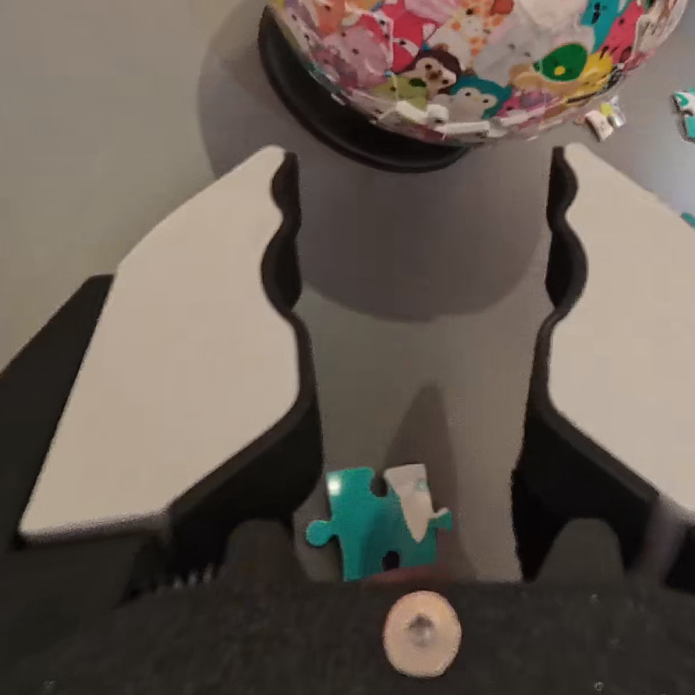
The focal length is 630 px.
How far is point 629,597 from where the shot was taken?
0.180 feet

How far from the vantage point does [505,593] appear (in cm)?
5.7

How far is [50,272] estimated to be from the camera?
16.4 cm

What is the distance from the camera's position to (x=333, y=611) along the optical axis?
5.7 centimetres

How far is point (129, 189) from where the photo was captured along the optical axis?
176mm

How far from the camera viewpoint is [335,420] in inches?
7.14

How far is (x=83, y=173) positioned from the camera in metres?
0.172
